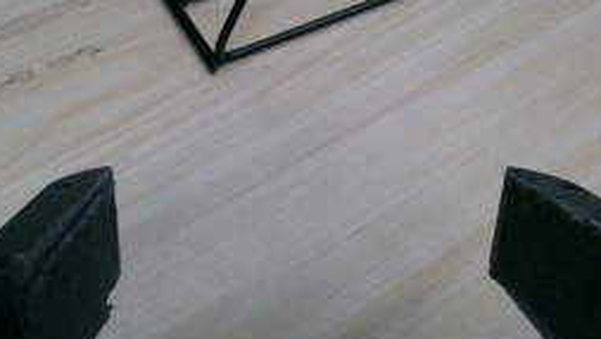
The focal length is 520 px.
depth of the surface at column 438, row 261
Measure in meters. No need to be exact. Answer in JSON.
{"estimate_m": 0.15}

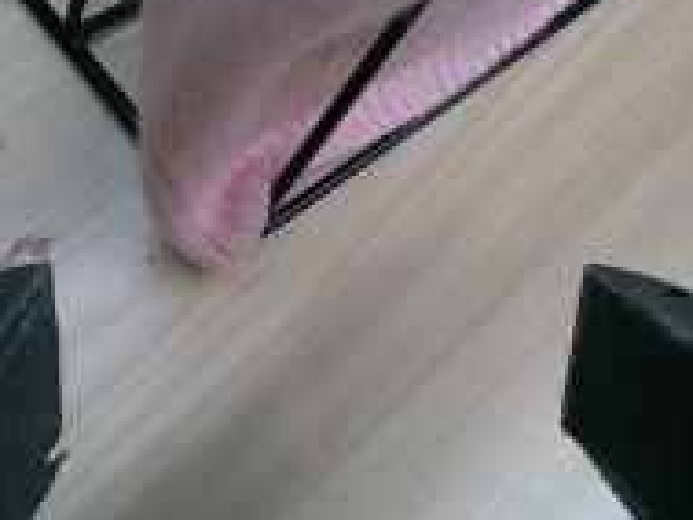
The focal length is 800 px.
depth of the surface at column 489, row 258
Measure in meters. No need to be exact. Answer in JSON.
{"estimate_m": 0.18}

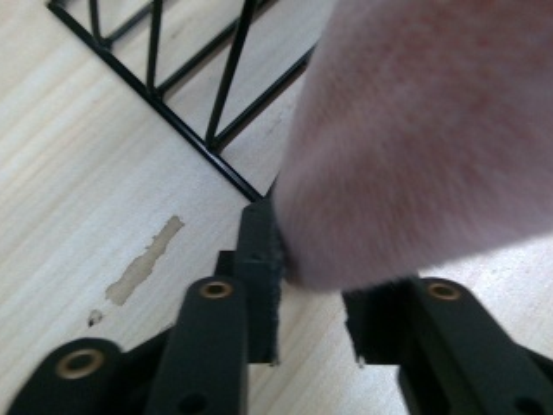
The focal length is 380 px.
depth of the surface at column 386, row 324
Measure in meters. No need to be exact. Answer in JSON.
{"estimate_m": 0.08}

